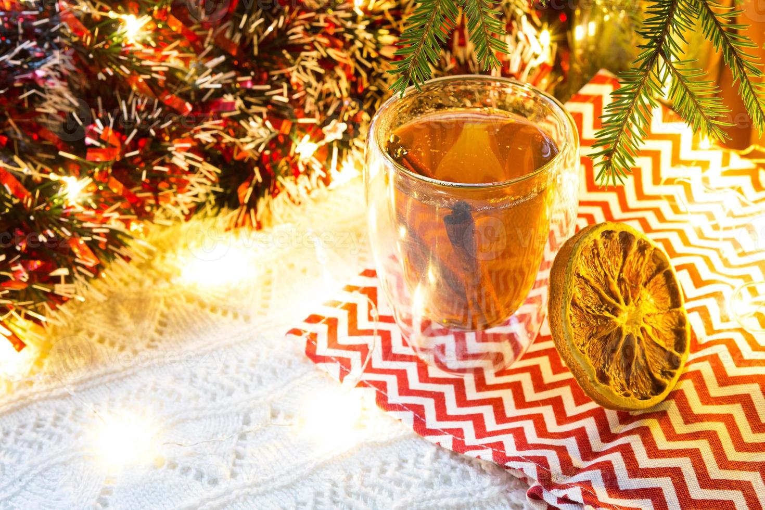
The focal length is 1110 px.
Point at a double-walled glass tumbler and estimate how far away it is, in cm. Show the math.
Pixel: (470, 229)
Endpoints: (460, 371), (479, 76)
Apparent size = sqrt((479 - 460)**2 + (371 - 76)**2) = 296 px
Physical size ~ 11.1 cm
Distance = focal length * physical size / apparent size = 1110 * 11.1 / 296 = 41.6 cm
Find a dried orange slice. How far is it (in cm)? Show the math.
Pixel: (619, 316)
Endpoints: (596, 226), (642, 407)
Apparent size = sqrt((642 - 596)**2 + (407 - 226)**2) = 187 px
Physical size ~ 6.9 cm
Distance = focal length * physical size / apparent size = 1110 * 6.9 / 187 = 41.0 cm
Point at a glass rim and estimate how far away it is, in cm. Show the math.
Pixel: (480, 77)
Endpoints: (369, 132), (575, 130)
Apparent size = sqrt((575 - 369)**2 + (132 - 130)**2) = 206 px
Physical size ~ 7.7 cm
Distance = focal length * physical size / apparent size = 1110 * 7.7 / 206 = 41.5 cm
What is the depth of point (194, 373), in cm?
45.8
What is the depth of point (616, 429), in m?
0.412
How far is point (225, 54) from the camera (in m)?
0.464
